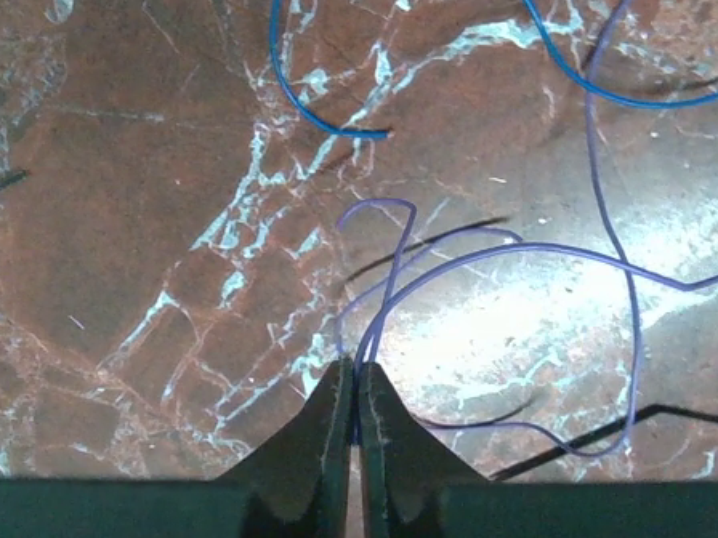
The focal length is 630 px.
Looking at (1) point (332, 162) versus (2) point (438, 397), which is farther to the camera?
(2) point (438, 397)

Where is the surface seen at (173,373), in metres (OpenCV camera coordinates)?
(-0.077, 0.044, 0.261)

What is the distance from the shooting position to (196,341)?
0.26 metres

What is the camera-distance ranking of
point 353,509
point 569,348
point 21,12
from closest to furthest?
point 353,509, point 21,12, point 569,348

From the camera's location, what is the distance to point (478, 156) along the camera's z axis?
0.23 metres

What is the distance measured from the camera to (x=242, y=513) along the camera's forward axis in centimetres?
3.2

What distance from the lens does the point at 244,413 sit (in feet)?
0.88

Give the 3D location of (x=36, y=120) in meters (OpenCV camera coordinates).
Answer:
(-0.115, -0.053, 0.223)

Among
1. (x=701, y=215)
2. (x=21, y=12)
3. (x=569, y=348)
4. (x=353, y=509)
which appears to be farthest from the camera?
(x=569, y=348)

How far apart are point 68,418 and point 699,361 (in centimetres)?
26.9

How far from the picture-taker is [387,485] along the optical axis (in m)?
0.07

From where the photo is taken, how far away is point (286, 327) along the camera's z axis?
0.25 m

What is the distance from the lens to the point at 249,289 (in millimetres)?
246

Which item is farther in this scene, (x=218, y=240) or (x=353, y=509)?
(x=218, y=240)

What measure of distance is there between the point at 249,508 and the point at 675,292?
24.9cm

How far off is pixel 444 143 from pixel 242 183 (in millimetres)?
75

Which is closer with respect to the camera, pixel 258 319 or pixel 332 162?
pixel 332 162

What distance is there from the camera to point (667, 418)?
10.48 inches

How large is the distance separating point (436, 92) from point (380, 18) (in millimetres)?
31

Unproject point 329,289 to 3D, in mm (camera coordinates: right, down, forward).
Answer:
(-12, 8, 246)

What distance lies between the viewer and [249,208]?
0.23m

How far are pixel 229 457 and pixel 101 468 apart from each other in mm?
59

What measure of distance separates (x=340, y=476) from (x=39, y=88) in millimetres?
198
